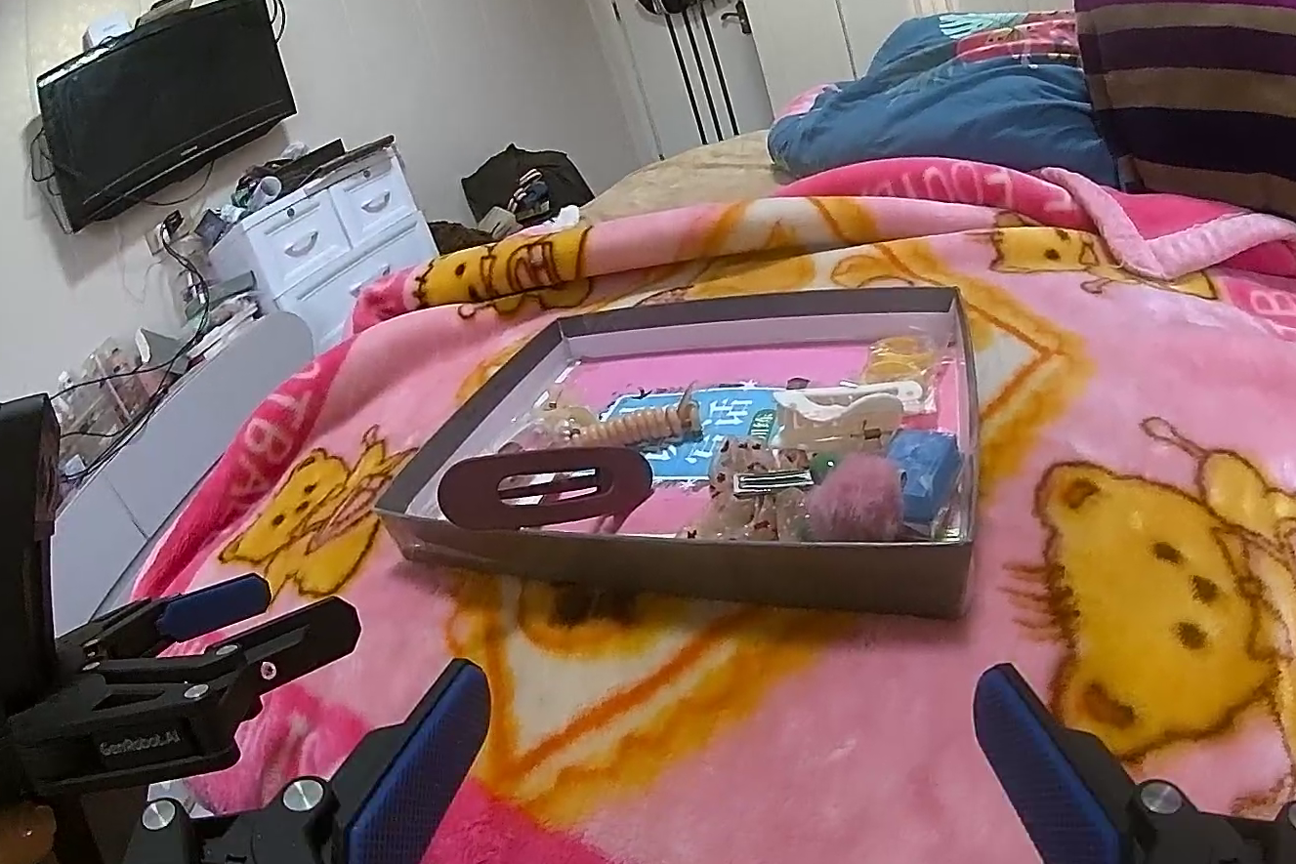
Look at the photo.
Which side edge, left or right, could the pink pom-pom @ (859, 496) reach with the shorter sideways trip? Right
If motion from the pink pom-pom @ (859, 496)'s position to the dark maroon hair clip @ (542, 491)'s position continued one more equal step, would it end up to the left or right of the dark maroon hair clip @ (542, 491)? Left
